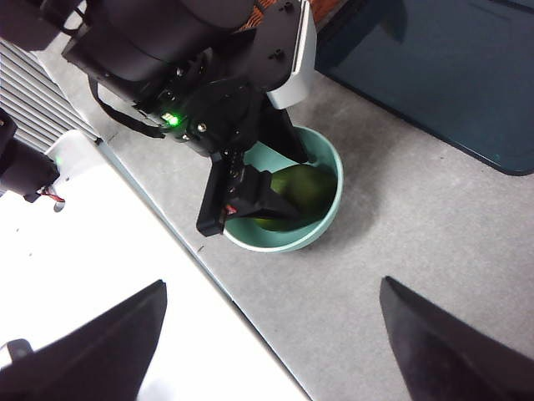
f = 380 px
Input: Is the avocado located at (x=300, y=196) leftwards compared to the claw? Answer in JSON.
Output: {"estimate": false}
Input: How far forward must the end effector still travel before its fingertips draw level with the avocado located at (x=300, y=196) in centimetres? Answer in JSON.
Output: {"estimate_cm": 19.4}
